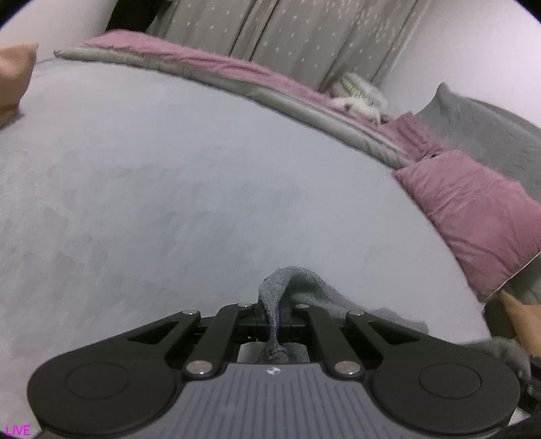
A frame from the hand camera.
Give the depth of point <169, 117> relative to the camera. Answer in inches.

About 19.7 inches from the camera.

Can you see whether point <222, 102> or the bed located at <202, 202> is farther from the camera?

It's point <222, 102>.

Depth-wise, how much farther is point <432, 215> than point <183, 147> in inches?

It's 12.0 inches farther away.

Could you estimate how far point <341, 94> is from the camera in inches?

The depth is 74.7 inches.

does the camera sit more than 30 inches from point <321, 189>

No

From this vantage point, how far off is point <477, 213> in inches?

The camera is 23.1 inches from point <477, 213>.

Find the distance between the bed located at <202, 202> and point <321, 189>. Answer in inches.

Approximately 11.2 inches.

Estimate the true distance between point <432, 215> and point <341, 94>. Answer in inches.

Roughly 64.8 inches.

